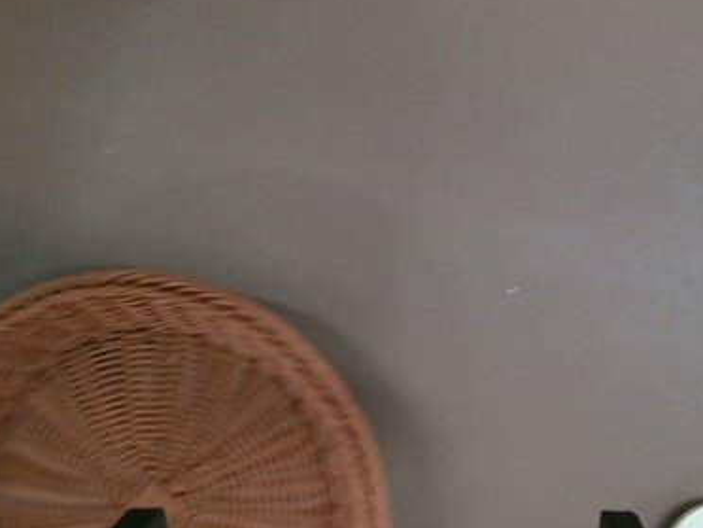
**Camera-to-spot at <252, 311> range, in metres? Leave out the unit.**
0.411

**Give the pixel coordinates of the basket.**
<120, 426>

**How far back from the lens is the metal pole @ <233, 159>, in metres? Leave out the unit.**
metal pole not visible

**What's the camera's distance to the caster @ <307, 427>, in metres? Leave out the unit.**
no caster in view

